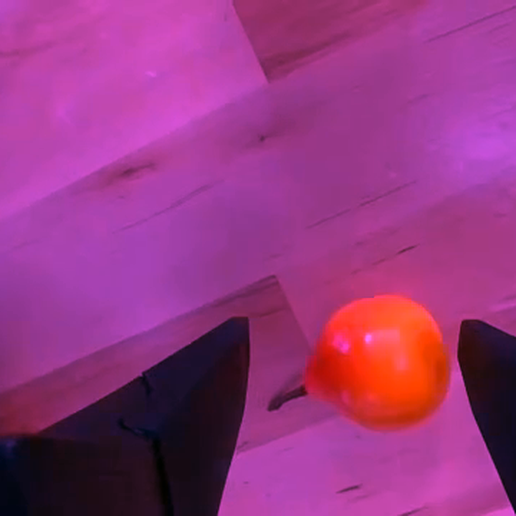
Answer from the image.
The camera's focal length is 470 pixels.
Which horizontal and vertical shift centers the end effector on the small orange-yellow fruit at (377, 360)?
right: 0.6 cm; down: 0.4 cm
